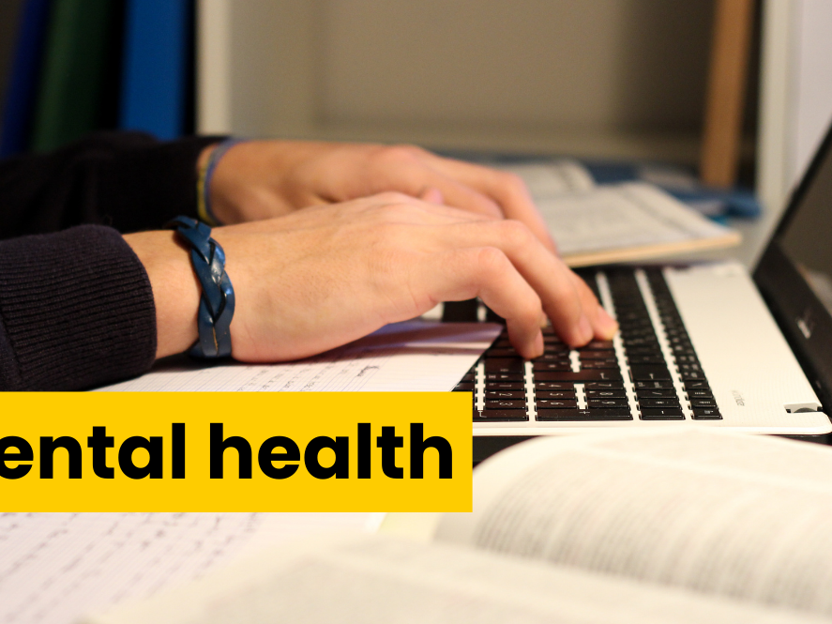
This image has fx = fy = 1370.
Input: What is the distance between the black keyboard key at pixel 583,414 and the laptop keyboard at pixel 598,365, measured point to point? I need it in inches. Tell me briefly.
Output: ~2.5 inches
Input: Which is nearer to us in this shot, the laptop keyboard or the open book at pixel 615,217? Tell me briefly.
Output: The laptop keyboard, I think.
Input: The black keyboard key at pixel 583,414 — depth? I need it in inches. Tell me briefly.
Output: 20.7 inches from the camera.
